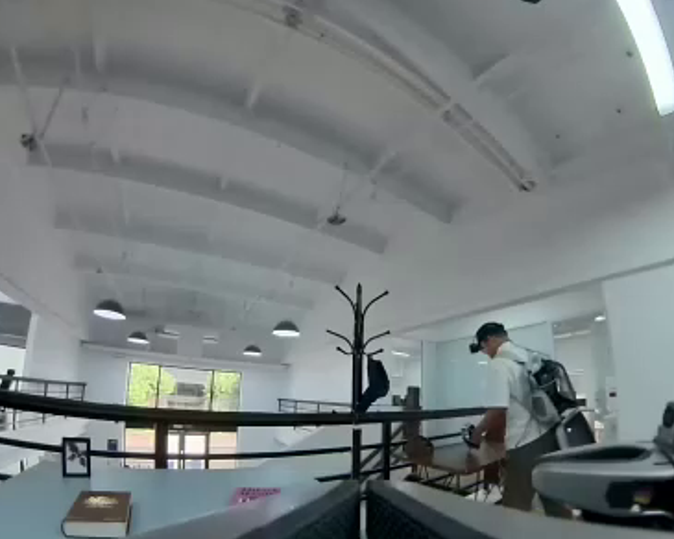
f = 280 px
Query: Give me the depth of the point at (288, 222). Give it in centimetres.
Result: Somewhere near 433.6 centimetres.
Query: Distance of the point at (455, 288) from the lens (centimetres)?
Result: Its depth is about 345.7 centimetres.
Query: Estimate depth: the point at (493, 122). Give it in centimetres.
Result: The camera is 232.5 centimetres from the point at (493, 122).
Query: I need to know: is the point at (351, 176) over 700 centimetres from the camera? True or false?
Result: False.
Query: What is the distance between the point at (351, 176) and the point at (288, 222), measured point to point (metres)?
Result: Estimated: 1.364 metres.
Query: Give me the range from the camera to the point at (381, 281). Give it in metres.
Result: Around 4.839 metres.
